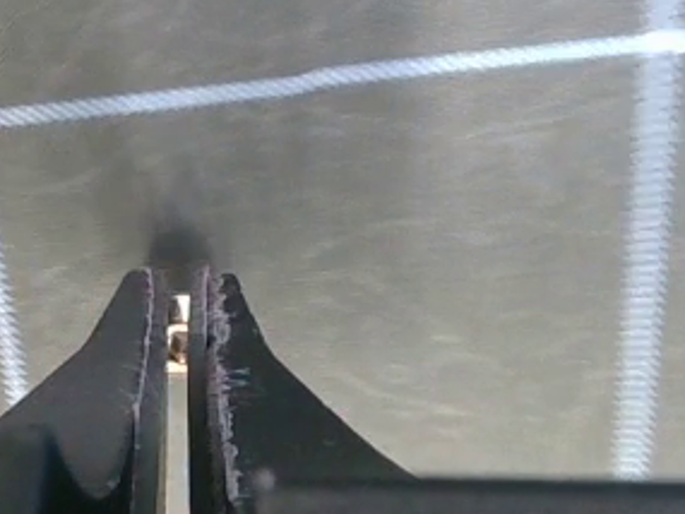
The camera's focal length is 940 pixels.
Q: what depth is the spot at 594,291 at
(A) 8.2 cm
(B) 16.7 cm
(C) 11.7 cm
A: B
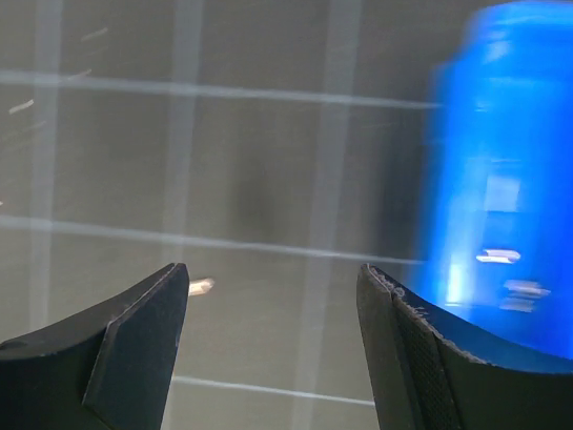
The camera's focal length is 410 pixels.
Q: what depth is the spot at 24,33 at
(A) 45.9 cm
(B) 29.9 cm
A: B
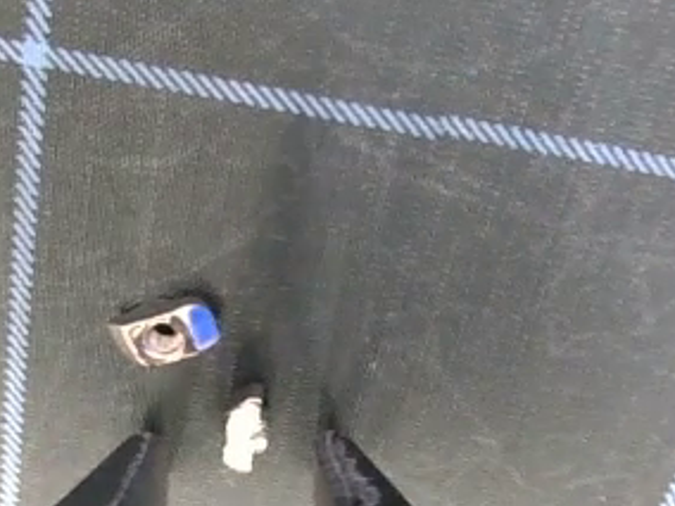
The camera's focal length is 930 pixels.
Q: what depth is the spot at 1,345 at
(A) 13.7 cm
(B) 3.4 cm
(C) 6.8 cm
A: A
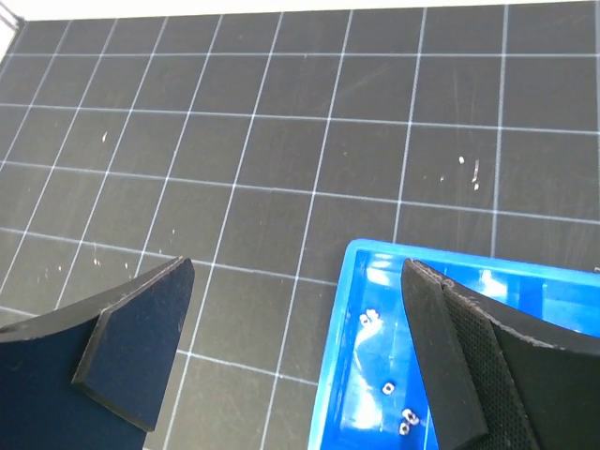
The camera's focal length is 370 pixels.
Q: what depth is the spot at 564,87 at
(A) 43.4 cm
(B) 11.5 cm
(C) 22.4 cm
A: A
